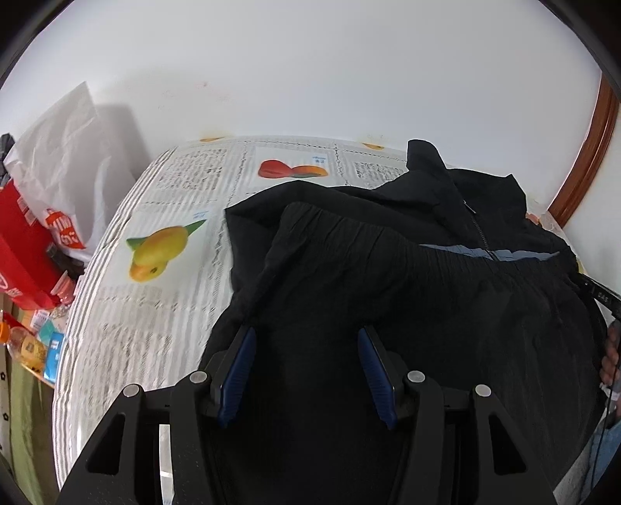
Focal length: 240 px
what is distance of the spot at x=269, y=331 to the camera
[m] around 0.121 metres
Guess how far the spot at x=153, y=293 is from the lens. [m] around 0.153 metres
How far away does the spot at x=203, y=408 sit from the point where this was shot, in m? around 0.063 metres
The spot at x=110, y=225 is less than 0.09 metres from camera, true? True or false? false
